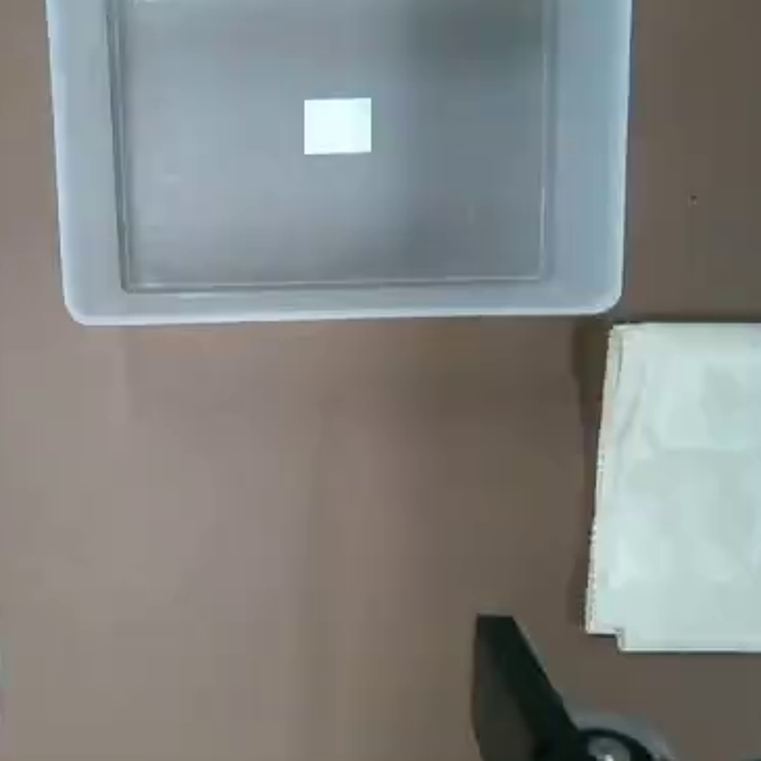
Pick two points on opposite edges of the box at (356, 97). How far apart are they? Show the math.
Actual span ≈ 32.4 cm
Edges: (52, 104), (627, 91)
Span in pixels = √((627 - 52)² + (104 - 91)²) = 575 px
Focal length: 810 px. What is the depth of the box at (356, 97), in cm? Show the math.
Distance from the camera = focal length · actual span / span in pixels = 810 · 32.4 / 575 = 45.6 cm
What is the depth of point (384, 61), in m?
0.55
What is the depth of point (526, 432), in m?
0.58
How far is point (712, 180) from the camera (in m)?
0.55
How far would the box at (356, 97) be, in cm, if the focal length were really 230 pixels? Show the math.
Distance from the camera = focal length · actual span / span in pixels = 230 · 32.4 / 575 = 13.0 cm
